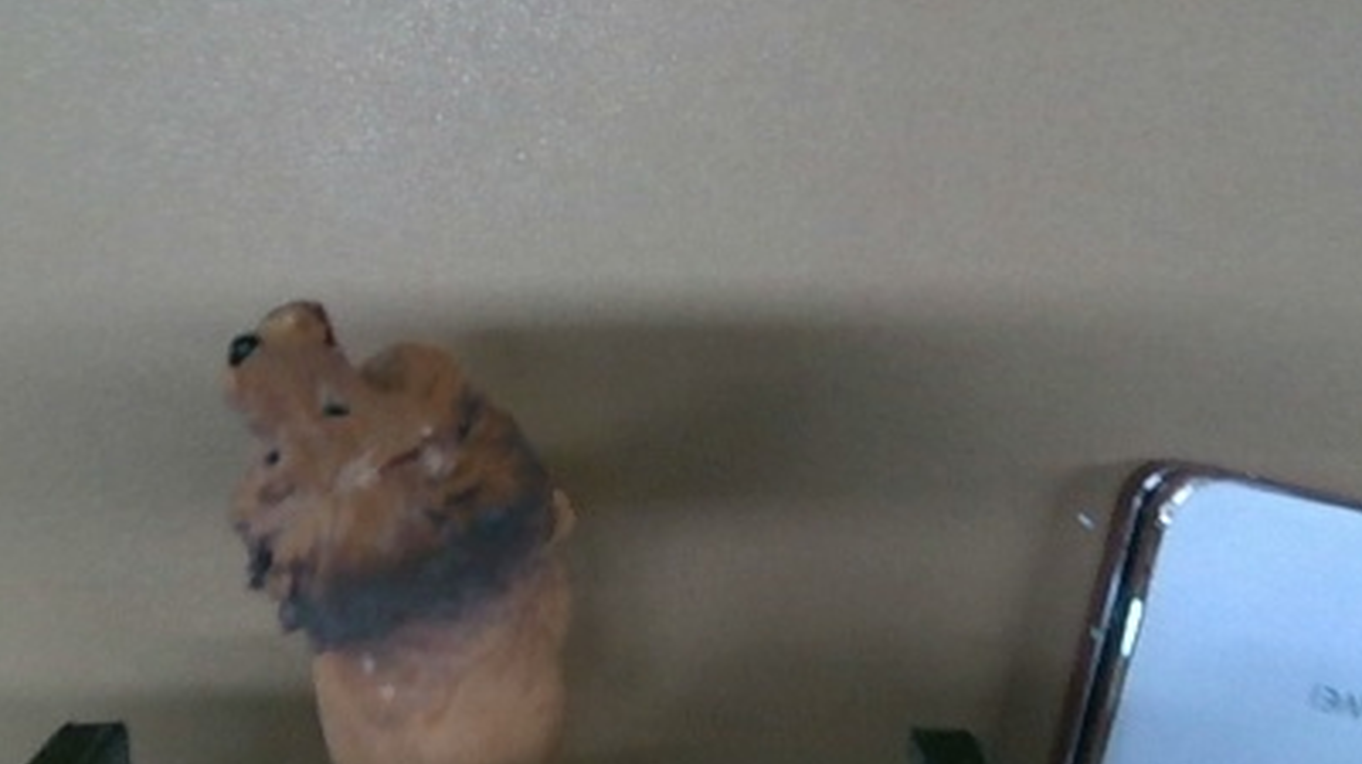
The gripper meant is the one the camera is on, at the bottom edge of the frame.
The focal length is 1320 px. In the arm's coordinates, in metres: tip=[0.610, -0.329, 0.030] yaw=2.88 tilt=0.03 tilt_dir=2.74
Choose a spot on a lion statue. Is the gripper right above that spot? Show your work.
Lion statue: at (409, 677)
Spot straight below the gripper: (522, 760)
Offset right in the image ≈ -0.012 m
Offset up in the image ≈ 0.018 m
Image right, in the arm's axes = (cos(yaw), sin(yaw)) = (cos(2.88), sin(2.88)) = (-0.966, 0.259)
Image up, in the arm's axes = (-sin(yaw), cos(yaw)) = (-0.259, -0.966)
Move = offset right * image right + offset up * image up = -0.012 * (-0.966, 0.259) + 0.018 * (-0.259, -0.966) = (0.007, -0.020) m
Target = tip + move = (0.610, -0.329) + (0.007, -0.020) = (0.617, -0.349) m
Distance to move = sqrt(0.007^2 + (-0.020)^2) = 0.021 m
Lined up (within 0.02 m)? 0.021 >= 0.02, so no
